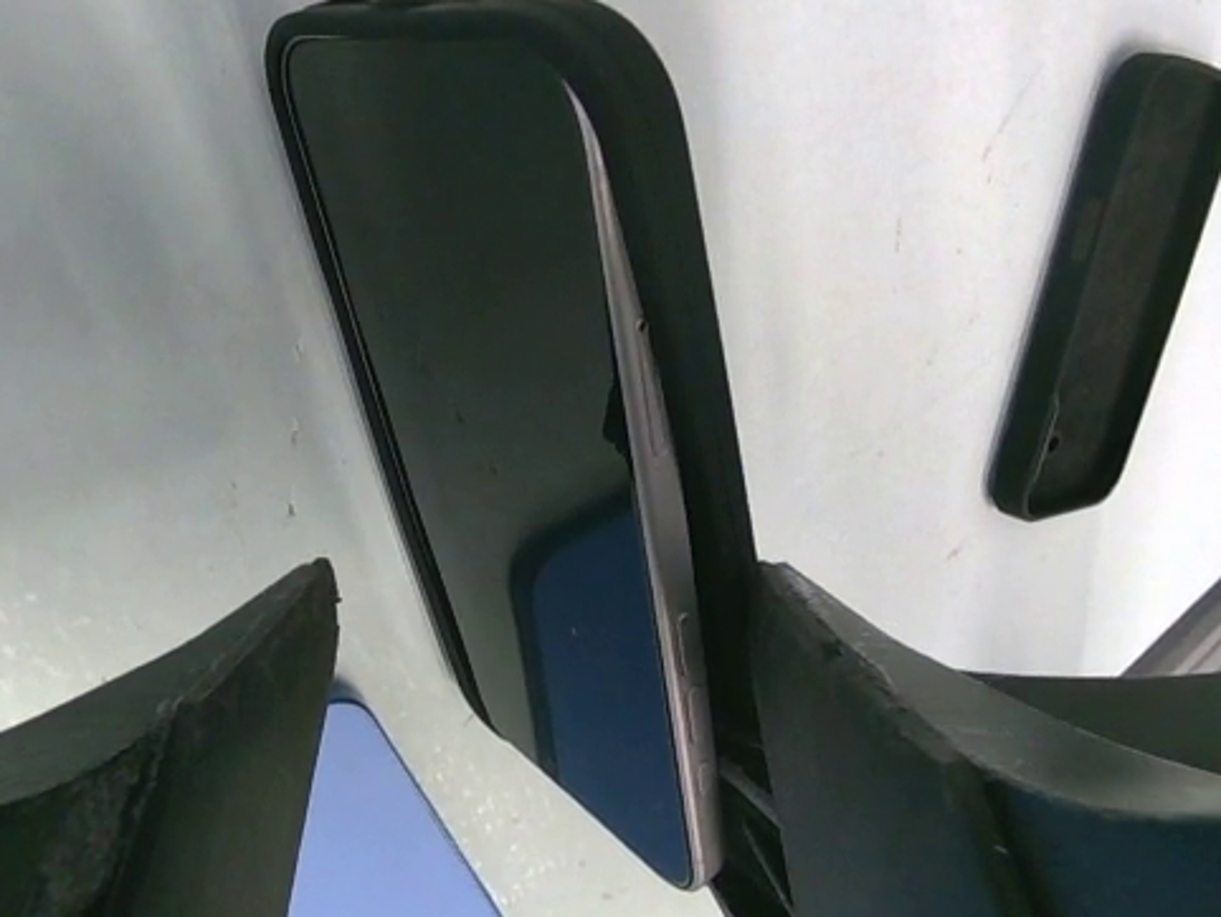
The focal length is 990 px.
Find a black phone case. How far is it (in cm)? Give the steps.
Location: (1169, 110)
Endpoints: (1040, 519), (1183, 59)
Apparent span = √((1183 - 1040)² + (519 - 59)²) = 482 px
Actual span ≈ 15.3 cm
Depth = focal length × actual span / apparent span = 990 × 15.3 / 482 = 31.4 cm
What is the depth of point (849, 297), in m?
0.259
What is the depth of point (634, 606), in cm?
14.4
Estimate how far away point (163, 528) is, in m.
0.170
